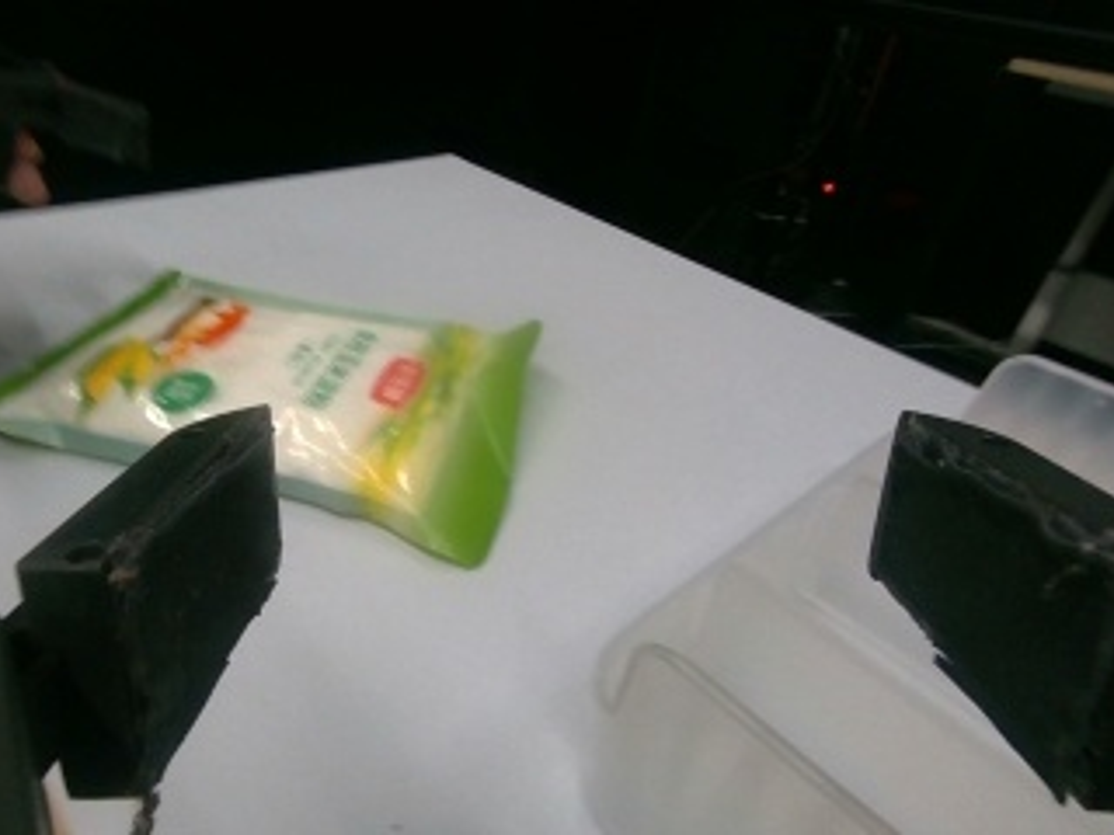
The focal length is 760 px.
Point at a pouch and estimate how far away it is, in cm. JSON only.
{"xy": [287, 394], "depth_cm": 32.3}
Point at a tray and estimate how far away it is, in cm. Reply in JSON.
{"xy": [771, 694], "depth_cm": 24.2}
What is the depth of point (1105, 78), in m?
1.02
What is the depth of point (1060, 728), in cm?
6.8
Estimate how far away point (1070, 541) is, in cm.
6.6
